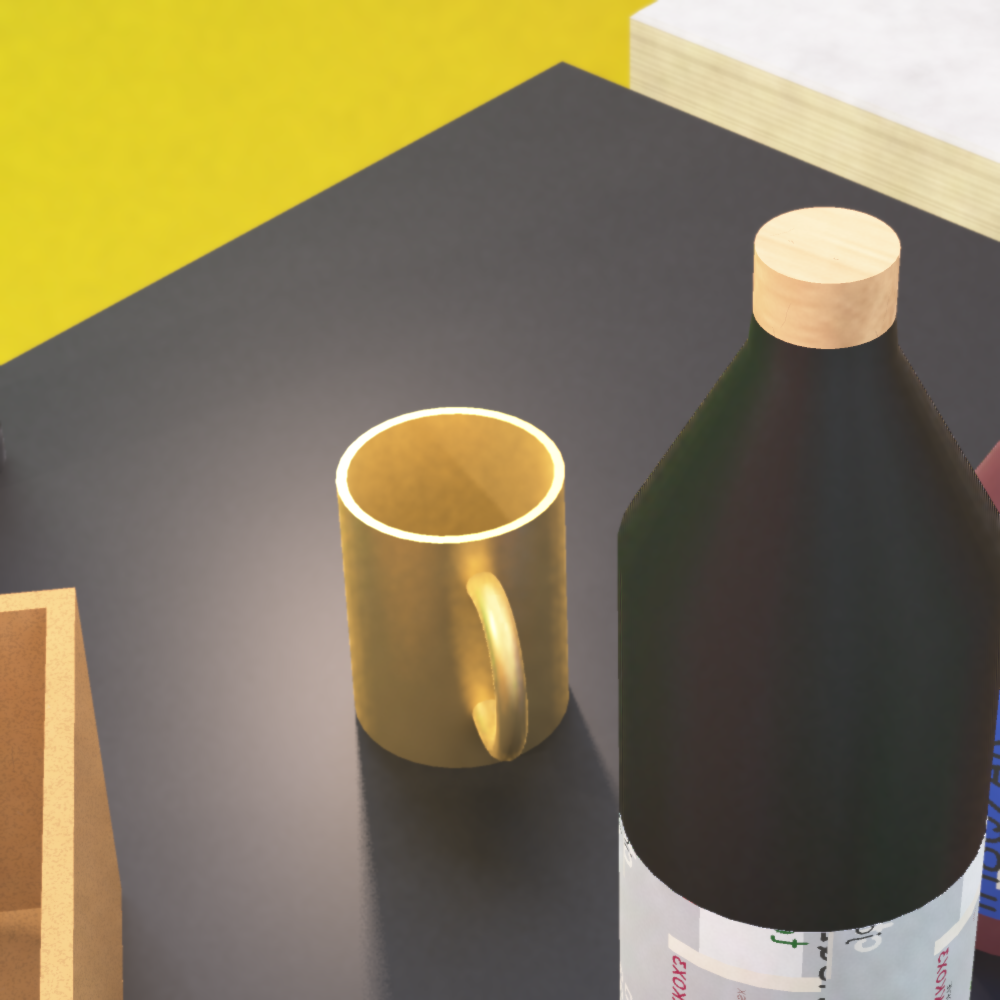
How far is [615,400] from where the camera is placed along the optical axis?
1085 millimetres

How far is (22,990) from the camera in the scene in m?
0.843

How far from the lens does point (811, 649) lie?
595mm

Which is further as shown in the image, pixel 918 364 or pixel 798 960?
pixel 918 364

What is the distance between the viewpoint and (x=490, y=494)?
937mm

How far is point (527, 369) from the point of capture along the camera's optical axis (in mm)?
1104

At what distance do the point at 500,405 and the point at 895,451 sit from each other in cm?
50.0

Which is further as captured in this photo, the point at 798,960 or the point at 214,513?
the point at 214,513

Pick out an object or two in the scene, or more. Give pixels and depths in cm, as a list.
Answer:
- bottle (808, 658): 59.6 cm

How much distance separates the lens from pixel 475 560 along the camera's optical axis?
870mm

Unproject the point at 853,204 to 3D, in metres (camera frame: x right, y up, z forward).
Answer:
(0.150, 0.125, 1.196)

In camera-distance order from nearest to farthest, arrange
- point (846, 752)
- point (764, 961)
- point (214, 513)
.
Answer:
point (846, 752), point (764, 961), point (214, 513)

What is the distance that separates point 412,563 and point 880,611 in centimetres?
29.7

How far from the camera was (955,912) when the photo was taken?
2.167 ft

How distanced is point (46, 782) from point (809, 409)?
258mm

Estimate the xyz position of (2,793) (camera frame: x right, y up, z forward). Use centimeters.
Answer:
(-14.8, -8.7, 84.1)

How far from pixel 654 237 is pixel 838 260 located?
1.981 ft

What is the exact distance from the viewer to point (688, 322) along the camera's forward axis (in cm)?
112.7
